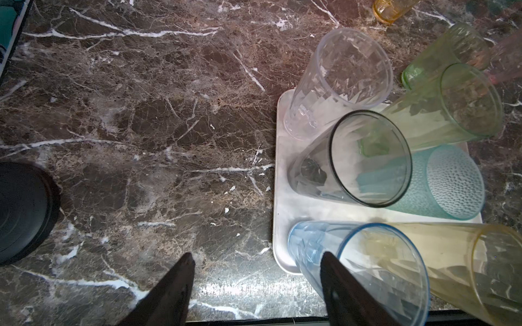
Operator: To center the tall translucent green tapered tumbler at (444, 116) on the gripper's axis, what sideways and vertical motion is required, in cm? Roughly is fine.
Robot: 20 centimetres to the right; 4 centimetres up.
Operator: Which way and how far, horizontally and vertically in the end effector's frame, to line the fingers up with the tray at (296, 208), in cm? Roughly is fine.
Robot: 6 centimetres to the right; 11 centimetres down.
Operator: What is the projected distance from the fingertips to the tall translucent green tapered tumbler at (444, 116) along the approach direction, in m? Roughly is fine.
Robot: About 0.13 metres.
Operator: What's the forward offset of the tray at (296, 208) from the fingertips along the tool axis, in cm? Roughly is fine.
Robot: About 16 centimetres.
